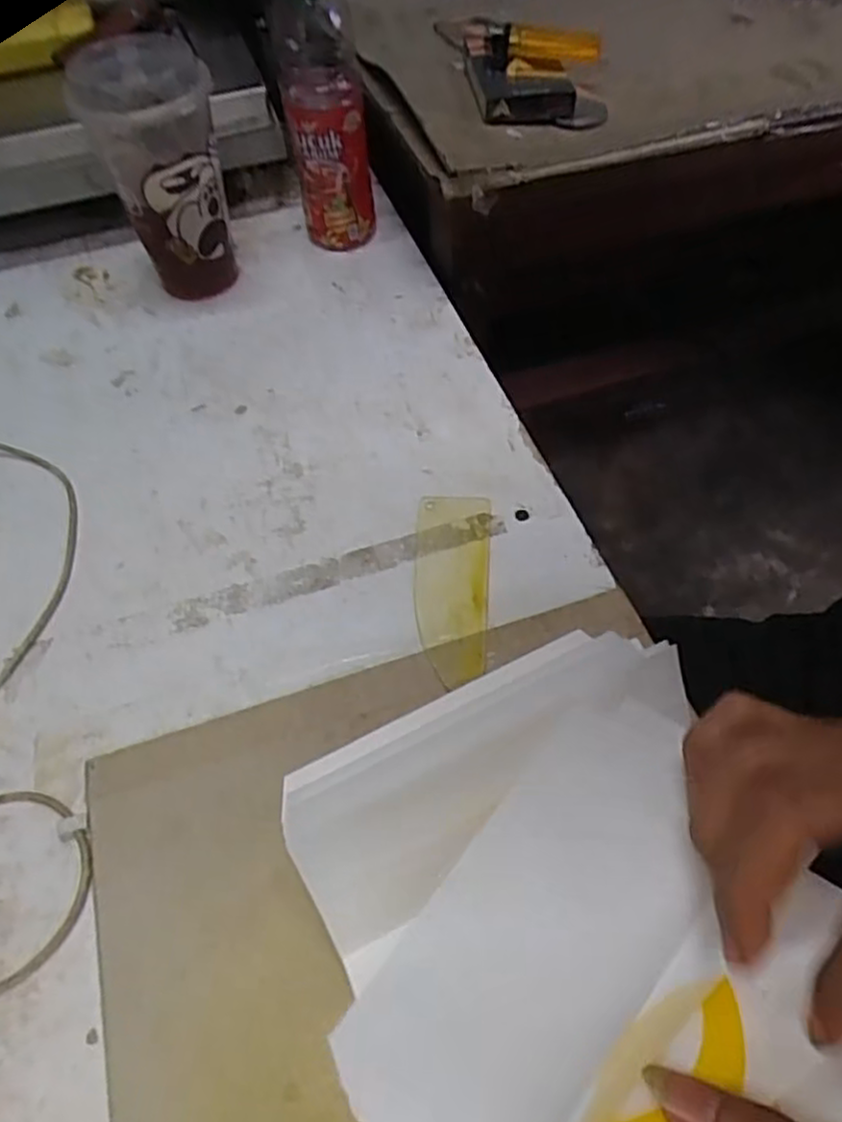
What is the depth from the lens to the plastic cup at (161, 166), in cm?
50.7
